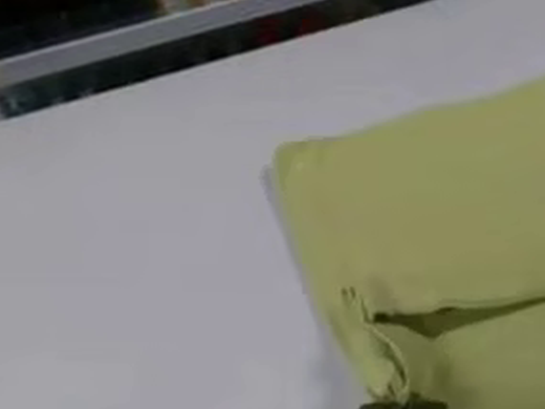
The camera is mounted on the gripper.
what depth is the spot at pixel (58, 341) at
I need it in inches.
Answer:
13.5in
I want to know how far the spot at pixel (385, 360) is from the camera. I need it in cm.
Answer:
25.5cm
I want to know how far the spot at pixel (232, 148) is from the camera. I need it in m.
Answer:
0.479m
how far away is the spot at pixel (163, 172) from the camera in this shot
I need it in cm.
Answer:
47.3cm
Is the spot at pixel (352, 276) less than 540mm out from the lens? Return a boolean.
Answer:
true
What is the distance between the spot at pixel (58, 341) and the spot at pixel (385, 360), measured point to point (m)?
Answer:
0.181m
